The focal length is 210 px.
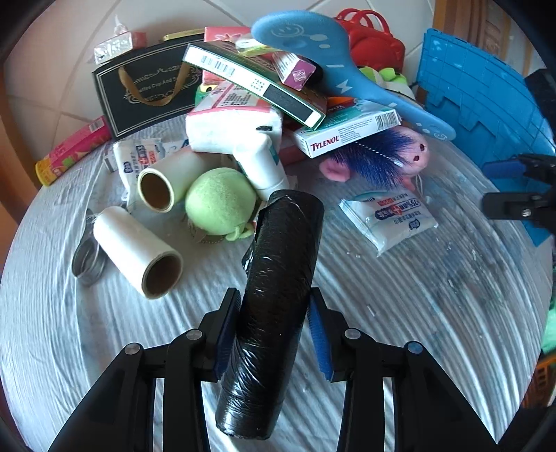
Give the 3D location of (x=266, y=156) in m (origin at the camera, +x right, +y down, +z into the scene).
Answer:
(-0.006, -0.067, 0.169)

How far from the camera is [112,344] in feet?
0.439

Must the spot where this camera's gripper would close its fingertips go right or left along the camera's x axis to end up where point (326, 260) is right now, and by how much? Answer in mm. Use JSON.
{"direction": "right", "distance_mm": 48}

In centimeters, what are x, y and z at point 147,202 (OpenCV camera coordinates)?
(-12.3, -3.5, 18.0)

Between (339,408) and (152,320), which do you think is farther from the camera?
(152,320)

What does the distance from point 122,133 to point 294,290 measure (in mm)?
485

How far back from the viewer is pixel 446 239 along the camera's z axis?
0.691ft

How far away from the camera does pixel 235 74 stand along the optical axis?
0.144m

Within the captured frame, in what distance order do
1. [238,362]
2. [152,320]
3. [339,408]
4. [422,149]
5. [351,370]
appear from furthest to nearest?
[422,149] → [152,320] → [339,408] → [238,362] → [351,370]

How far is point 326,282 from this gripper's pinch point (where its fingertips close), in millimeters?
67

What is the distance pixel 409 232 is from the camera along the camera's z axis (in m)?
0.197

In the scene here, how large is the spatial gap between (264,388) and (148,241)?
13.7cm

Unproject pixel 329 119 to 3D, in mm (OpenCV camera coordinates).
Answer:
(55, -118, 186)

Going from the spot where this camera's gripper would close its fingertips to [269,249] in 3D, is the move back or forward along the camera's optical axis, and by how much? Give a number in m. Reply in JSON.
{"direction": "back", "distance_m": 0.028}

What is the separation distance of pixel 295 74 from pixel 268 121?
50 millimetres

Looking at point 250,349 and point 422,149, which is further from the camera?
point 422,149

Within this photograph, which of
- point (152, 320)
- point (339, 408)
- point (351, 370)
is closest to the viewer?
point (351, 370)

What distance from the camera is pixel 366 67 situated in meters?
0.367

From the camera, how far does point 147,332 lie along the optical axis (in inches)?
5.75

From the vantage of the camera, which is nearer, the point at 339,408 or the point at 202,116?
the point at 339,408

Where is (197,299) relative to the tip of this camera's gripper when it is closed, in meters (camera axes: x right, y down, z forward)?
(-0.065, 0.017, 0.037)

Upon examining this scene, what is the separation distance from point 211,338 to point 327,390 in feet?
0.368

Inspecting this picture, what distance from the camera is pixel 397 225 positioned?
0.196 metres

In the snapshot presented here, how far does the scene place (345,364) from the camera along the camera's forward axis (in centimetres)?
6.4

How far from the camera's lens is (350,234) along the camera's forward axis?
0.690ft

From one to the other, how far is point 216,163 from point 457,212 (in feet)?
1.139

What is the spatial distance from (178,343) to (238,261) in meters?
0.123
